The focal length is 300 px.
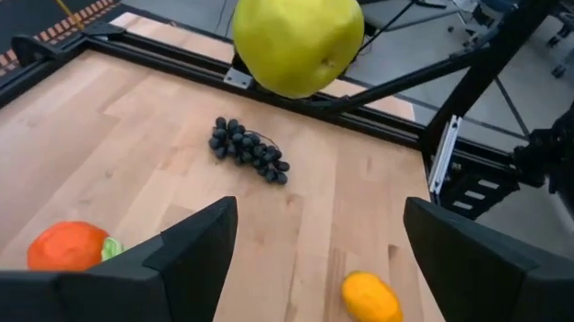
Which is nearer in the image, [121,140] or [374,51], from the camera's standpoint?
[121,140]

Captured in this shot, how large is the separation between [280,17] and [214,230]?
11.5 cm

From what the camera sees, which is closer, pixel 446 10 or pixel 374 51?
pixel 446 10

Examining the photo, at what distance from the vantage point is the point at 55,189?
39.4 centimetres

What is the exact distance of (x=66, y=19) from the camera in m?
2.10

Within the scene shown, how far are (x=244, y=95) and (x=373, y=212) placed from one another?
340 millimetres

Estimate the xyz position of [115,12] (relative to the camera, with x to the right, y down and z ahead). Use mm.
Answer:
(-1343, -1167, 2348)

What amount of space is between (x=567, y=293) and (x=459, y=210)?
0.78 meters

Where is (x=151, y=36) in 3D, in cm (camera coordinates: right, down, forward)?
(-30.5, -28.1, 67.5)

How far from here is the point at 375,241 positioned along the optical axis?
1.496 ft

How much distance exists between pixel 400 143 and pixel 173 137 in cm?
45.0

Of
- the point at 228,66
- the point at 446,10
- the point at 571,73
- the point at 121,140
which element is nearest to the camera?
the point at 121,140

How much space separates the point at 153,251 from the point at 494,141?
2937mm

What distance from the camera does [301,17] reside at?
0.491ft

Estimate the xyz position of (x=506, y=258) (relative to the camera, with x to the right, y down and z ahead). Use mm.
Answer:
(46, 21, 62)

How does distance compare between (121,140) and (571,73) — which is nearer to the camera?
(121,140)

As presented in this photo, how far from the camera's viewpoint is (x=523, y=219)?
176.2 cm

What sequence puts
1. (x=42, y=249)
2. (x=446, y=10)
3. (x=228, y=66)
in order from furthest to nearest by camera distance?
(x=446, y=10) > (x=228, y=66) > (x=42, y=249)

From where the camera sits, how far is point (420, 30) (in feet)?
12.12

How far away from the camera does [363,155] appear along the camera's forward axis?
584 mm

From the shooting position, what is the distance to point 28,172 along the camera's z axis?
0.40 meters

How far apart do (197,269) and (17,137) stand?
1.689ft

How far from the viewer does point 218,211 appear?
0.309 ft
